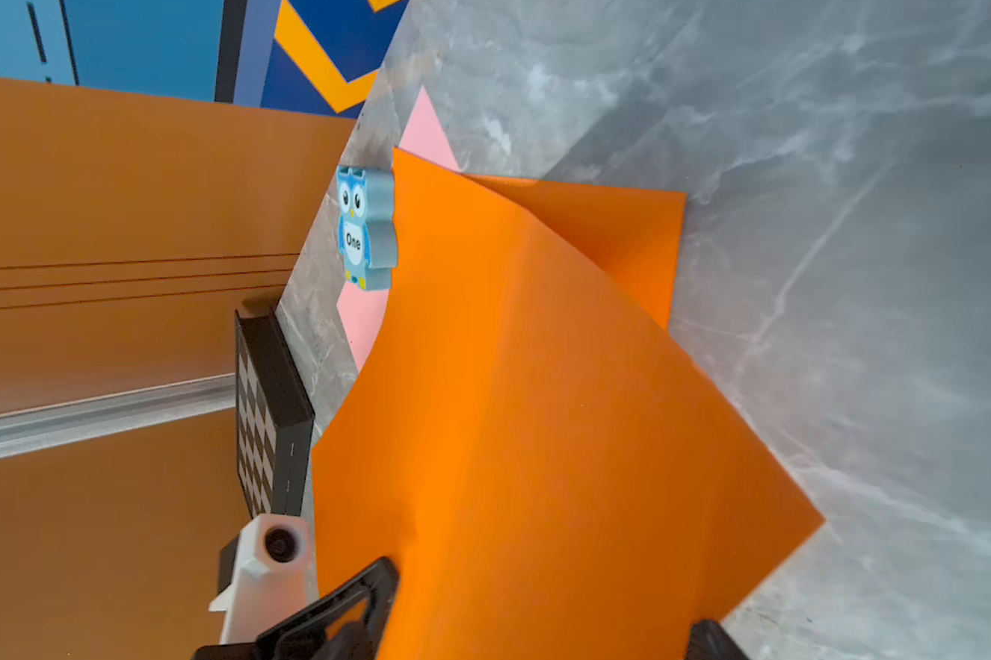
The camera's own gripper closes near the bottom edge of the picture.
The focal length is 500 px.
Q: How far are the gripper fingertips from the small blue owl block at (368, 246)? [cm] No need to be exact. Reply in plain English.
A: Looks like 27cm.
